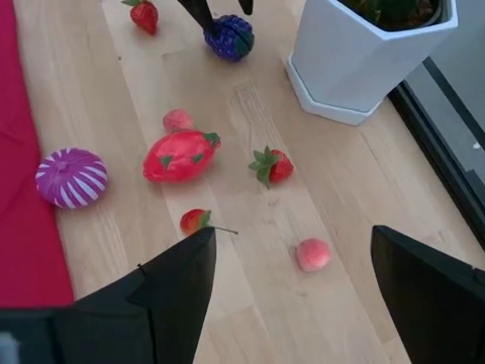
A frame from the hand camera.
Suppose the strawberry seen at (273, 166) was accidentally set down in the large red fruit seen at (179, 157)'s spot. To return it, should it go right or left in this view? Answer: Right
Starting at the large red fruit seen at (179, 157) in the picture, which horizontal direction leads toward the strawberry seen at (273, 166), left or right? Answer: Right
